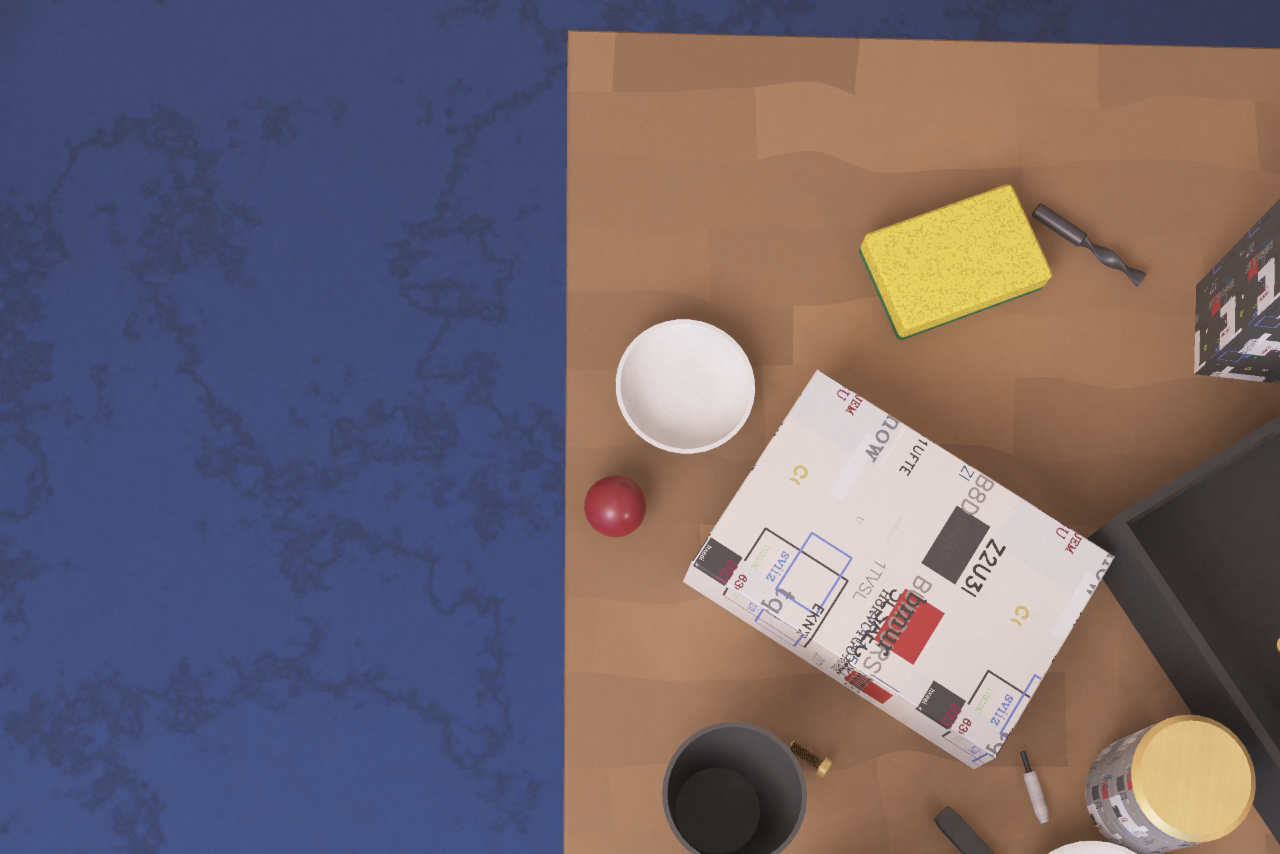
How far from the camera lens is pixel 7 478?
2224mm

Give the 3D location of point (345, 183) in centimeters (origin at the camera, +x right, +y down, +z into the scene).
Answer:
(-32.1, -26.6, 233.5)

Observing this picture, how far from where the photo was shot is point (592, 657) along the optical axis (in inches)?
53.29

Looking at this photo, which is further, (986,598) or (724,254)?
(724,254)

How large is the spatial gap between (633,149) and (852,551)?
324 mm

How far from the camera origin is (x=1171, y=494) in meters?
1.33

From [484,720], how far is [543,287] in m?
0.47

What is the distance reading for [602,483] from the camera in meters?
1.35

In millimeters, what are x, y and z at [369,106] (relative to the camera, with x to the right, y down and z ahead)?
(-298, -354, 2361)

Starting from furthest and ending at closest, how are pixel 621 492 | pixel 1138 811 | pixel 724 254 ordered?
1. pixel 724 254
2. pixel 621 492
3. pixel 1138 811

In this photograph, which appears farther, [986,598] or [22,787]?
[22,787]

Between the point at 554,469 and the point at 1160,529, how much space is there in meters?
0.97

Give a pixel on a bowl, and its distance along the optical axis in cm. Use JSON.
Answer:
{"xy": [685, 386], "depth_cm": 140.1}

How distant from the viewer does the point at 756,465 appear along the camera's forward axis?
132.8 cm

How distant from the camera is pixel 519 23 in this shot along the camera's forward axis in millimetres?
2400

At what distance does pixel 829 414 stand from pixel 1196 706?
299mm

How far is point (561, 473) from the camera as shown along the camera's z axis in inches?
89.16

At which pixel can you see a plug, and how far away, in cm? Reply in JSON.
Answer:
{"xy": [1035, 791], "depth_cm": 134.1}

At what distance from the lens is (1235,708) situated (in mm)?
1300
